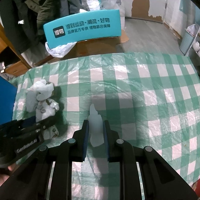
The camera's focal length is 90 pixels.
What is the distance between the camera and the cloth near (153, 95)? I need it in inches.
7.7 in
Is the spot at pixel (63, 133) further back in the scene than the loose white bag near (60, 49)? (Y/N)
N
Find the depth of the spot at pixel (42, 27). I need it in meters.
0.274 m
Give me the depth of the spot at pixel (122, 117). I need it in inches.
7.6 in
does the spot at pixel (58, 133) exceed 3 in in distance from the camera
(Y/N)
Y
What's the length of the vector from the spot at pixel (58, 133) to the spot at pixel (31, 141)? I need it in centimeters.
9.1 cm
